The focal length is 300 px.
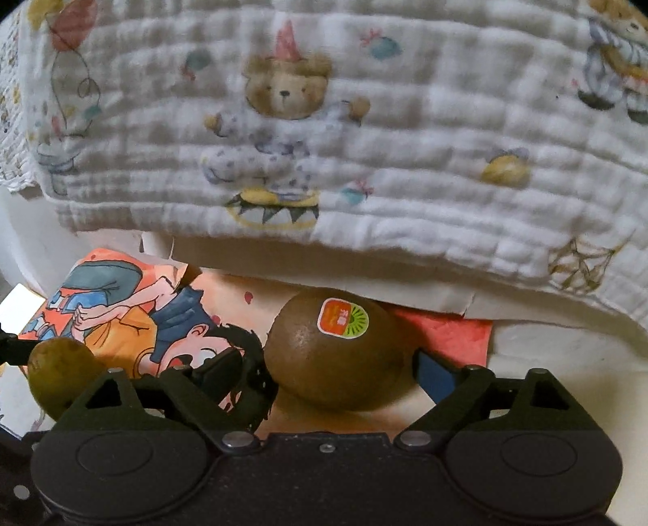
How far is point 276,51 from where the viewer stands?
0.255 feet

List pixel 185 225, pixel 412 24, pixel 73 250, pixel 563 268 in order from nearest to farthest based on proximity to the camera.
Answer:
pixel 412 24
pixel 563 268
pixel 185 225
pixel 73 250

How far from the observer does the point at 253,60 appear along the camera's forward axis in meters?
0.080

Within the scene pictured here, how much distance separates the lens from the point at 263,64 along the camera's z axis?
81 millimetres

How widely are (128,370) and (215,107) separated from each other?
16.2cm

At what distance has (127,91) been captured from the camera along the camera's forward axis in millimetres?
80

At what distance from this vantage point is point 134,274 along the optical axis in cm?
22.2

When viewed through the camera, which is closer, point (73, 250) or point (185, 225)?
point (185, 225)

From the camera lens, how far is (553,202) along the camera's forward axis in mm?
81

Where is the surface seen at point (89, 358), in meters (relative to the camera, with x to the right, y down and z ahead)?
(-0.137, 0.046, 0.130)

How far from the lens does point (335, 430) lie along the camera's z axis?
13.4cm

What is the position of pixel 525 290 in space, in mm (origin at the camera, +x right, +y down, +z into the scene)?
(92, 5, 120)

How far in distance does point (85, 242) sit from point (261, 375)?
267mm

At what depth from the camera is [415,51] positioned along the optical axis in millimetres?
70

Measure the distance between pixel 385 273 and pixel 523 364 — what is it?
0.340ft

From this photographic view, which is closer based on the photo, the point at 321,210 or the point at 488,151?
the point at 488,151

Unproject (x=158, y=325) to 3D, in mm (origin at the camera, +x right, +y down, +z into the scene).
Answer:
(-117, 32, 184)

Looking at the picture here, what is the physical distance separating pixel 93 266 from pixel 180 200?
0.208 m

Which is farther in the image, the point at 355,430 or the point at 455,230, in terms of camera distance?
the point at 355,430

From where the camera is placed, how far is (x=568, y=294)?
0.316 ft

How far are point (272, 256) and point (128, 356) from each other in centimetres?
12.4

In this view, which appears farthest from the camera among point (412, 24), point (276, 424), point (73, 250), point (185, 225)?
point (73, 250)

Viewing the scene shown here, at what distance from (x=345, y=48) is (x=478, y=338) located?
0.495 ft
